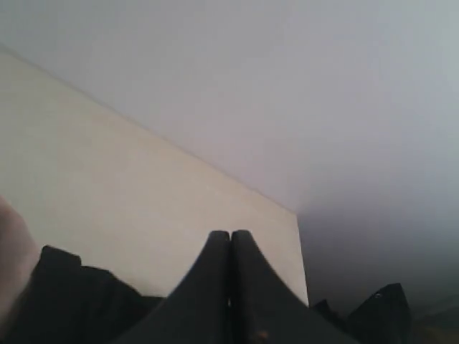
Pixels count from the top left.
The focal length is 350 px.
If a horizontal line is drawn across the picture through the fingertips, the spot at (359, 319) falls below it.
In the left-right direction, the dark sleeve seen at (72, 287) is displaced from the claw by 0.133 metres to the left.
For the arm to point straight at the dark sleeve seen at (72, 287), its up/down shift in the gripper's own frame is 0.143 metres down.
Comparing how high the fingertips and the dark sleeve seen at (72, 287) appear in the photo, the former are higher.
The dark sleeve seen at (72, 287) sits 0.311 metres from the camera.
